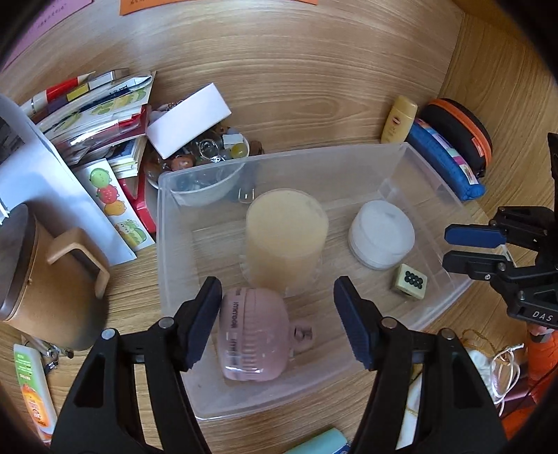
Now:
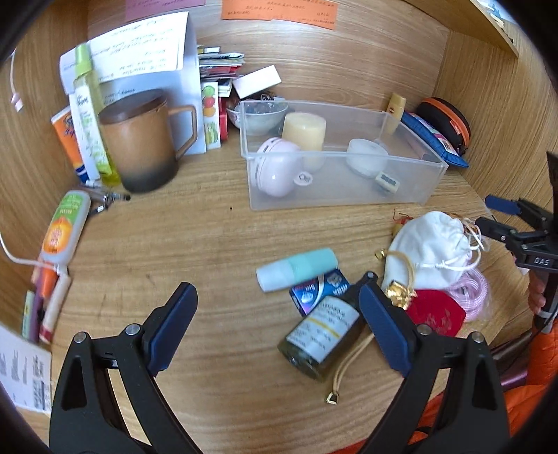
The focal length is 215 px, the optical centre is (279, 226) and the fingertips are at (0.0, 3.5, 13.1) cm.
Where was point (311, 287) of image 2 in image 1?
out of view
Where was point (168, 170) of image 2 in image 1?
[97, 316]
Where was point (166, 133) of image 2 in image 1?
[64, 290]
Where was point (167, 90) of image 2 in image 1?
[37, 200]
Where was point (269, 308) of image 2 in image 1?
out of view
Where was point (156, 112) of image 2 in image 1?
[28, 286]
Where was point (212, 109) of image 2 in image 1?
[119, 203]
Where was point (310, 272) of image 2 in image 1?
out of view
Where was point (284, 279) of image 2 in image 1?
out of view
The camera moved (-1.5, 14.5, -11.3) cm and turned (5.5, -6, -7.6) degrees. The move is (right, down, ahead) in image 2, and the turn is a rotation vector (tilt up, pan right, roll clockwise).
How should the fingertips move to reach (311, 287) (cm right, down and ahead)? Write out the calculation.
In image 1: out of view, so can't triangulate
Depth ≈ 17.1 cm
Right of the camera ≈ 2.7 cm
Down from the camera ≈ 5.1 cm
From the fingertips = (right, down, depth) - fingertips = (2.7, 5.1, 17.1) - (0.0, 3.5, 13.1) = (2.7, 1.6, 4.0) cm
Is that point where the fingertips would close? no
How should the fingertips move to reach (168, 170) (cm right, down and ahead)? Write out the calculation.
In image 1: (97, 316)
Lens distortion: too large to triangulate
Depth ≈ 24.2 cm
Right of the camera ≈ -14.2 cm
Down from the camera ≈ -7.0 cm
From the fingertips = (right, down, depth) - fingertips = (-14.2, -7.0, 24.2) - (0.0, 3.5, 13.1) = (-14.2, -10.5, 11.1) cm
Is that point where the fingertips would close? no
